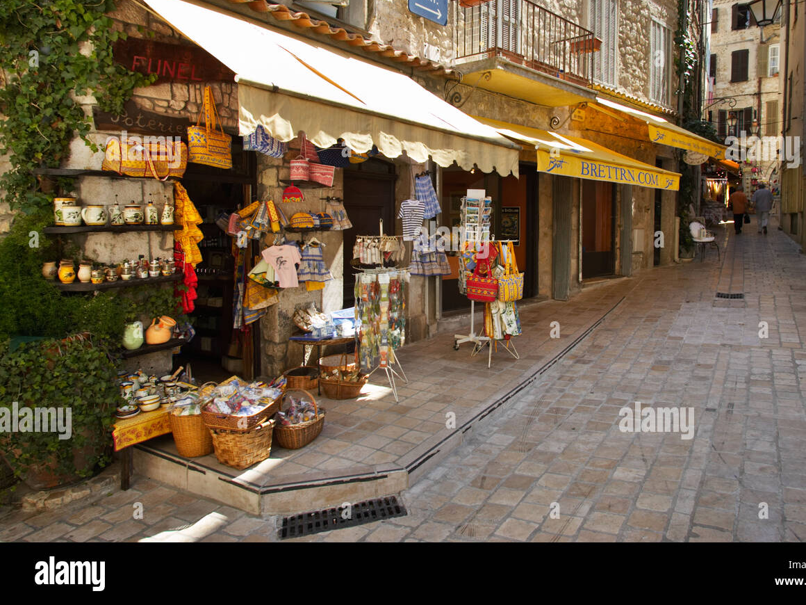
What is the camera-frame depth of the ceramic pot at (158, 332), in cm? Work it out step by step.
Edge pixels: (145, 331), (171, 330)
Actual size across the line of sight ≈ 23.5 cm
Apparent size = √((171 - 145)² + (331 - 330)²) = 26 px
Focal length ≈ 590 px
Distance = focal length × actual size / apparent size = 590 × 23.5 / 26 = 533.3 cm
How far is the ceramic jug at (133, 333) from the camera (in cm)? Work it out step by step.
Edge pixels: (133, 322), (133, 350)
Actual size across the line of sight ≈ 23.5 cm
Apparent size = 350 - 322 = 28 px
Distance = focal length × actual size / apparent size = 590 × 23.5 / 28 = 495.2 cm
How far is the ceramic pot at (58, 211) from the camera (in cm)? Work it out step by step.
Edge pixels: (64, 197), (64, 225)
Actual size across the line of sight ≈ 22.2 cm
Apparent size = 225 - 197 = 28 px
Distance = focal length × actual size / apparent size = 590 × 22.2 / 28 = 467.8 cm
